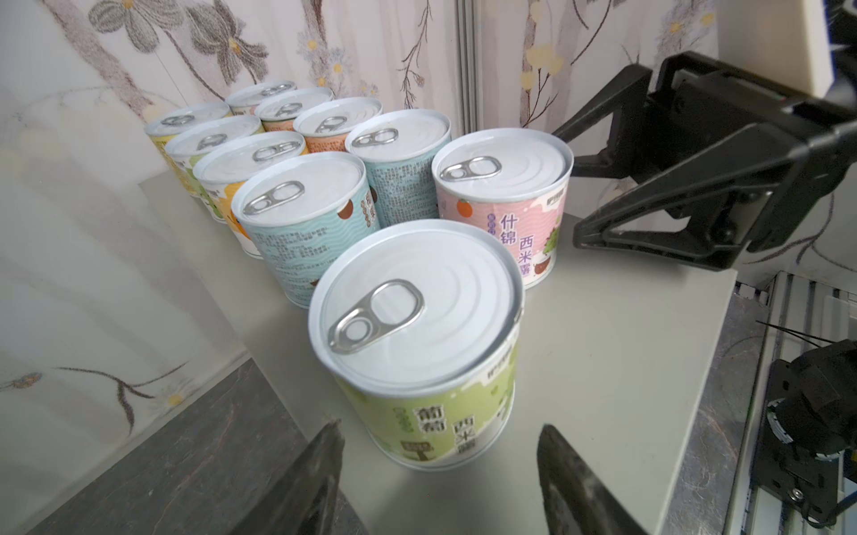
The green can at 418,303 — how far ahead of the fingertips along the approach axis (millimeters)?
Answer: 21 millimeters
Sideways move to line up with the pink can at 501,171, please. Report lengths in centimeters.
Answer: 3.5 centimeters right
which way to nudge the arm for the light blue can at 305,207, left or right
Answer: left
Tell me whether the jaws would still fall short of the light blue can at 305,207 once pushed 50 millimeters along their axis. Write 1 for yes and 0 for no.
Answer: 1
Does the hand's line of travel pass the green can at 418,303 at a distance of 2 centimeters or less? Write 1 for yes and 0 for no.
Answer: 0
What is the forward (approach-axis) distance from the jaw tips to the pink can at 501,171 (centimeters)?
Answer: 9.7 centimeters
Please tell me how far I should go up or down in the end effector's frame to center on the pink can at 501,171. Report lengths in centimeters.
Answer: 5.8 centimeters up
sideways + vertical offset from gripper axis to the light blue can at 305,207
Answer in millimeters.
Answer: 68 millimeters left, 43 millimeters up
